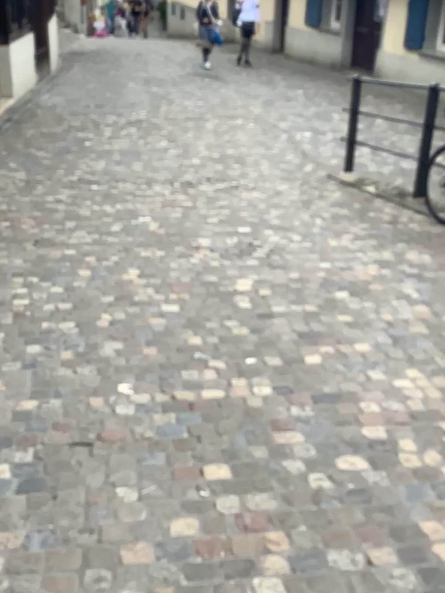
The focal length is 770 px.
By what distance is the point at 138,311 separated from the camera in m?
4.19

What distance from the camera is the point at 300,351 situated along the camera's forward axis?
3745 millimetres

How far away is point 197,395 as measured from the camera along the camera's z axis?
3.27 metres

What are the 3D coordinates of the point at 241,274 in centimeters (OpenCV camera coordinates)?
(12, -13, 477)

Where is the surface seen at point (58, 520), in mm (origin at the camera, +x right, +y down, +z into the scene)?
(-520, 711, 2399)

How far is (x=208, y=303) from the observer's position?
4322mm

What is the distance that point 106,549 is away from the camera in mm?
2266

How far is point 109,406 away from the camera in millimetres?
3153

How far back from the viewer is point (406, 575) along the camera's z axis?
219cm

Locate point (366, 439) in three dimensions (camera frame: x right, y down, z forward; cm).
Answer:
(54, 54, 295)

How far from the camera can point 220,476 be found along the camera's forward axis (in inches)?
105

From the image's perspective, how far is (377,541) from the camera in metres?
2.34
